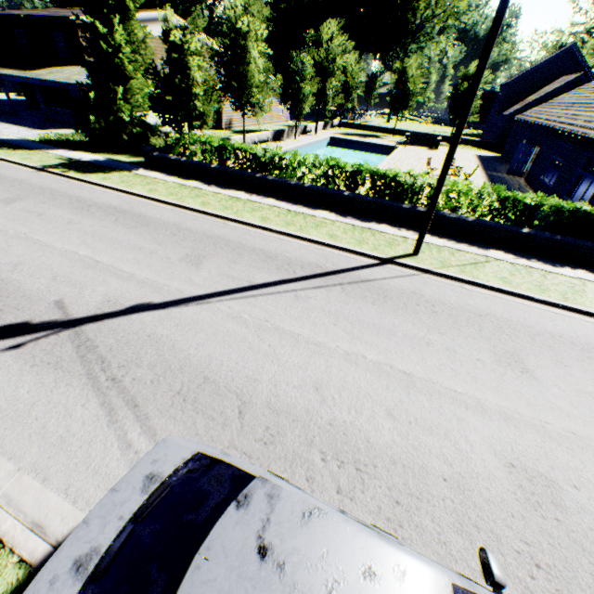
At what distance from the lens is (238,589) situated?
1865 millimetres

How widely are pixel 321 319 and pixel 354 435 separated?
2.73 m

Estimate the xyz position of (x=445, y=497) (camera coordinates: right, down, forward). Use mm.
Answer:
(1971, 2646, 3930)

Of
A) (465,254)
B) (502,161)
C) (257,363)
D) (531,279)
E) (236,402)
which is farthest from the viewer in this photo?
(502,161)

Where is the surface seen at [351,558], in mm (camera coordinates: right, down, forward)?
(376, 1809, 2057)

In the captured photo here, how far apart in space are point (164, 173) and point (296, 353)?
1337 centimetres

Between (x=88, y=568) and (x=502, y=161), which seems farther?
(x=502, y=161)

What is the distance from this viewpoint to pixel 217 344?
580 cm

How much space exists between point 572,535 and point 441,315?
4.36 meters

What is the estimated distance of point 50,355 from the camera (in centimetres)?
526

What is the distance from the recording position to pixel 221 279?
766 centimetres

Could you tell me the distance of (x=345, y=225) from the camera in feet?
36.9

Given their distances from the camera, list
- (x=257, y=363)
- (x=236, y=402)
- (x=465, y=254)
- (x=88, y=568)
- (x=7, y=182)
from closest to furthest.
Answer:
(x=88, y=568), (x=236, y=402), (x=257, y=363), (x=465, y=254), (x=7, y=182)

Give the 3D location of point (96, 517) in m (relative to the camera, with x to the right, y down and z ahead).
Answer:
(-1.67, 1.84, 2.47)

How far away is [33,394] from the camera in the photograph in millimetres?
4613

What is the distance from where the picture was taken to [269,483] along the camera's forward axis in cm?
246

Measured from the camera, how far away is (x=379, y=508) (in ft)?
12.3

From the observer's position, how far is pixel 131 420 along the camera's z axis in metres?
4.41

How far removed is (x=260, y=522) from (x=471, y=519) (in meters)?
3.14

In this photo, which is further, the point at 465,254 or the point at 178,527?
the point at 465,254

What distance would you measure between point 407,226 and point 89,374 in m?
11.1

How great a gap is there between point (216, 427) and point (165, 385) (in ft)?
3.97
